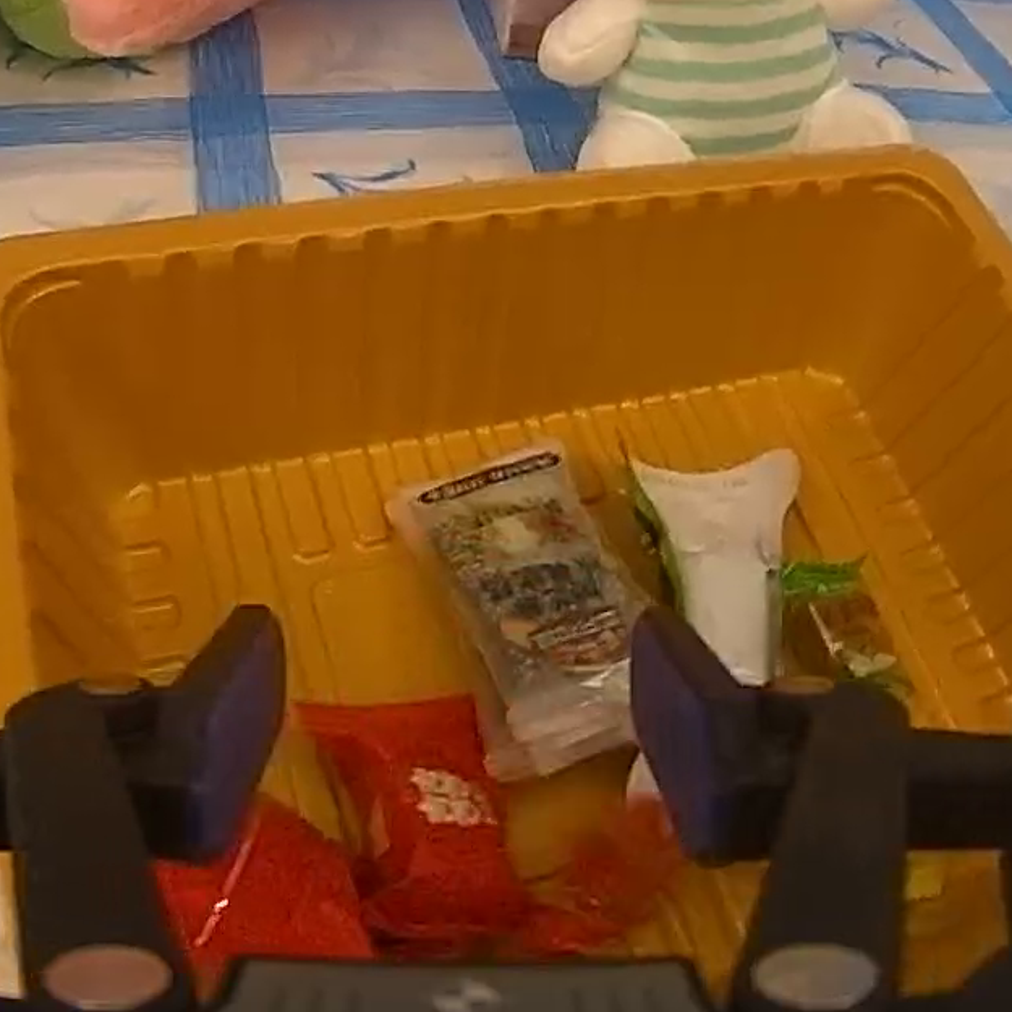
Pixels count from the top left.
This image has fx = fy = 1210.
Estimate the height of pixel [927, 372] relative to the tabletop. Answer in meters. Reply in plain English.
Its height is 0.029 m.
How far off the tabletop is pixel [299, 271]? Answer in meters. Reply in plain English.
It's 0.059 m up.
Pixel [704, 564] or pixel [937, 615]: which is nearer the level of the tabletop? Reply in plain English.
Pixel [937, 615] is lower.
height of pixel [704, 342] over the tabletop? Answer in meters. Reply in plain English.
It's 0.021 m up.
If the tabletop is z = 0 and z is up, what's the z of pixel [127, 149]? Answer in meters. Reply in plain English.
Its height is 0.000 m.
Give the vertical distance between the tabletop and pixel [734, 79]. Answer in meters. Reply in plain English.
It's 0.056 m up.
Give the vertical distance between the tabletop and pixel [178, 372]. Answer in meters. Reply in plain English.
It's 0.036 m up.
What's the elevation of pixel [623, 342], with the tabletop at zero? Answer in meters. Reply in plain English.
It's 0.025 m up.
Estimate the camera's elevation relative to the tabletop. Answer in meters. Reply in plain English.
It's 0.249 m up.
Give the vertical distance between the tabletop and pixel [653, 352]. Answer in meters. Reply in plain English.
Its height is 0.020 m.
